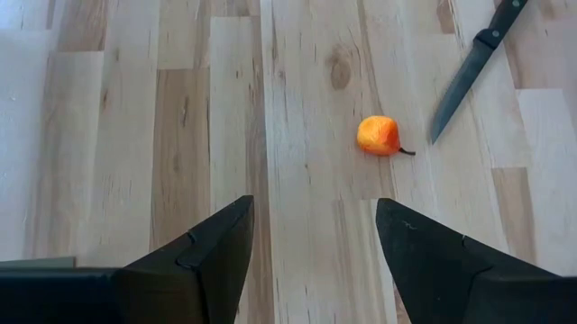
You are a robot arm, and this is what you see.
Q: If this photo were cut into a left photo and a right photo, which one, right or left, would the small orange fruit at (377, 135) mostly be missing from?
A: Left.
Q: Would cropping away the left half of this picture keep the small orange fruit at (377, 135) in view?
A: Yes.
